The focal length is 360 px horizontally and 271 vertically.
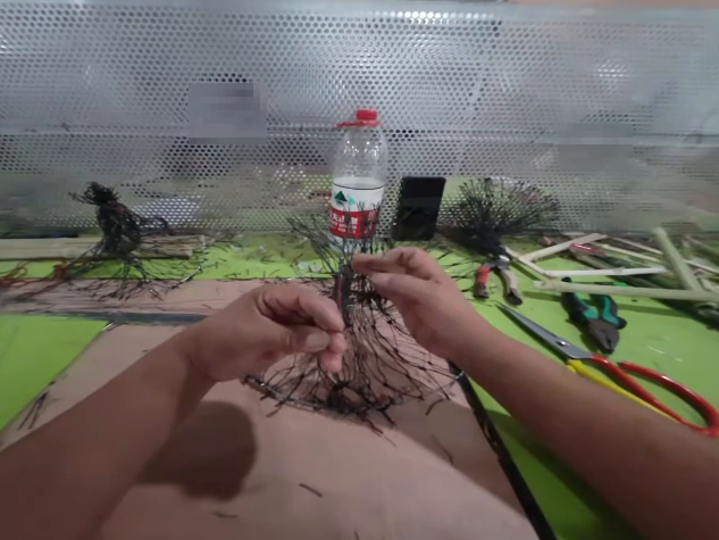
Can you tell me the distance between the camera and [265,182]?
3.323 ft

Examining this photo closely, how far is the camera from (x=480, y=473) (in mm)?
323

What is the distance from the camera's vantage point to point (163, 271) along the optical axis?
561 millimetres

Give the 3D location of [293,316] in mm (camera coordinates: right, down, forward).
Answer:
(-53, 46, 282)

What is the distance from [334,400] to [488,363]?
0.151 meters

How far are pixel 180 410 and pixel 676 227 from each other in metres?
1.128

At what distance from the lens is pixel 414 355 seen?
432 mm

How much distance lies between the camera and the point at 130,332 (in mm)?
441

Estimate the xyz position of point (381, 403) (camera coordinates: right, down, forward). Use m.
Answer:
(0.018, 0.163, 0.367)

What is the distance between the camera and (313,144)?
0.972m

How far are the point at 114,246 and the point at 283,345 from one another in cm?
44.7

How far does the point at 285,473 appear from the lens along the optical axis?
0.995 ft

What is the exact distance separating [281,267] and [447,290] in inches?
13.77

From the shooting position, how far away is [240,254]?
2.125 feet

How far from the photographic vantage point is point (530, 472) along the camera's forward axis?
1.071ft

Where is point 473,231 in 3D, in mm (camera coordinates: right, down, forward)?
(210, -100, 689)

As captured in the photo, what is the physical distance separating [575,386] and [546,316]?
25.3 centimetres
